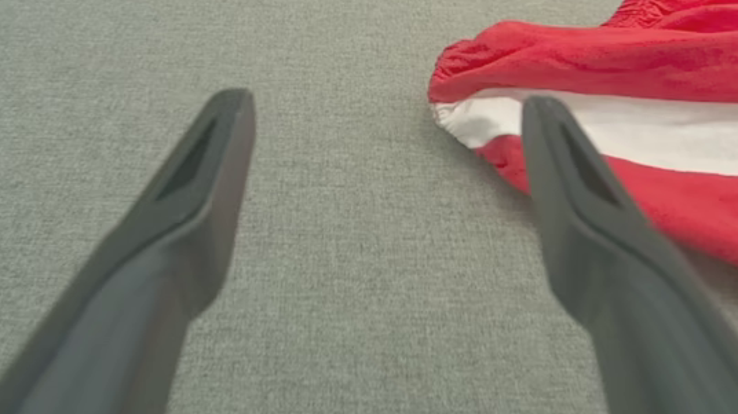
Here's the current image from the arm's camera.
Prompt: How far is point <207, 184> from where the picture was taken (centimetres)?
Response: 8.6 centimetres

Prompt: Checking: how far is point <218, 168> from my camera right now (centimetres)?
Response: 8.9 centimetres

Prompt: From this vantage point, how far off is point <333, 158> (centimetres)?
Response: 28.0 centimetres

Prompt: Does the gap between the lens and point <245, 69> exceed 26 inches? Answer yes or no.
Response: no

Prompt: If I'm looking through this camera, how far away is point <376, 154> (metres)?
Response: 0.283 metres

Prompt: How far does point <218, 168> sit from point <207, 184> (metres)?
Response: 0.004 metres

